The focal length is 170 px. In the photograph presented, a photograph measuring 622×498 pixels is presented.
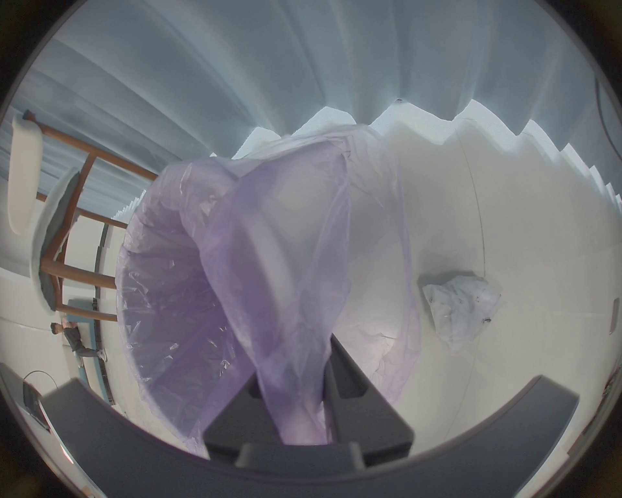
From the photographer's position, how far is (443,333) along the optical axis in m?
0.165

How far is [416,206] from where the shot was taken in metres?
0.265

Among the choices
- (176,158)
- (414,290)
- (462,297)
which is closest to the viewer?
(462,297)

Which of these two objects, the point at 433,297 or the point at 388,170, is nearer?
the point at 433,297

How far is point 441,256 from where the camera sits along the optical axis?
0.780 feet

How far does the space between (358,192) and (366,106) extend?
7.10 inches

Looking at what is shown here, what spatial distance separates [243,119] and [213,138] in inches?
3.79

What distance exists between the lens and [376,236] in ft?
0.838

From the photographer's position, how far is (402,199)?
0.264 m

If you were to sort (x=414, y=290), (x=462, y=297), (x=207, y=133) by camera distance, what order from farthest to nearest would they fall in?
1. (x=207, y=133)
2. (x=414, y=290)
3. (x=462, y=297)

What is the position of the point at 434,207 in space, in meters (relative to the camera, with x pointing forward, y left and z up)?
(0.254, -0.221, 0.076)

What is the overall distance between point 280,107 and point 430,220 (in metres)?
0.380

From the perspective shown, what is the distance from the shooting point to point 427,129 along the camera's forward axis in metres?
0.270

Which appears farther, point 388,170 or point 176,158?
point 176,158

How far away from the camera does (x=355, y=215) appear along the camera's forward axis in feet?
0.865

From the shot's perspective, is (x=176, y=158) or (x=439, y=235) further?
(x=176, y=158)

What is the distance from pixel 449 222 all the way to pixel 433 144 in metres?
0.171

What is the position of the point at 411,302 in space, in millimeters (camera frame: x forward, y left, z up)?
(227, -155, -81)

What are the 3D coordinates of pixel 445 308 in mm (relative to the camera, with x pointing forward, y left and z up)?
(179, -179, -77)

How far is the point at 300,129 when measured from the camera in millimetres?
361

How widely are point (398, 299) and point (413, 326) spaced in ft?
0.165

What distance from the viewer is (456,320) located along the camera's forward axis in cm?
16.5

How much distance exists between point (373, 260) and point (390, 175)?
160mm
